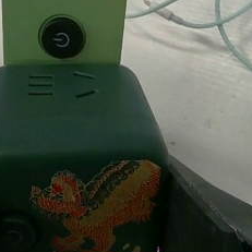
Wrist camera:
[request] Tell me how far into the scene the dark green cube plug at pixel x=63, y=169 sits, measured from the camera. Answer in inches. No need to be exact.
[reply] 4 inches
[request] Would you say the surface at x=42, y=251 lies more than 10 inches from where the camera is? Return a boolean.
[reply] false
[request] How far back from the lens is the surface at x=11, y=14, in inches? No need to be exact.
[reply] 6 inches
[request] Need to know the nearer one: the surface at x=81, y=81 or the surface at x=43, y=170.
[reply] the surface at x=43, y=170
